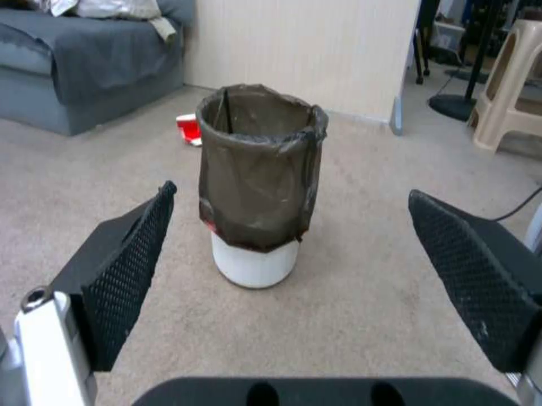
> What's the trash can's width?
8.9in.
> What depth does the camera see the trash can at?
17.9in.
